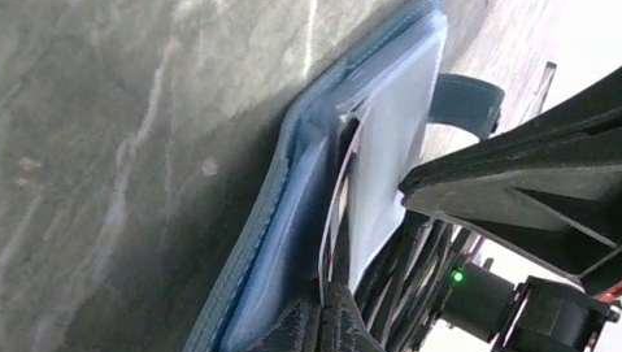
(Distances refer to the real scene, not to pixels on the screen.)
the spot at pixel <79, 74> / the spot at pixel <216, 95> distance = 3cm
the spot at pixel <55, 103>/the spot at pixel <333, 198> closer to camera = the spot at pixel <55, 103>
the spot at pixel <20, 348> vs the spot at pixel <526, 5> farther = the spot at pixel <526, 5>
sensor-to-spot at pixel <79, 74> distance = 8cm
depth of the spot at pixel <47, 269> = 9cm
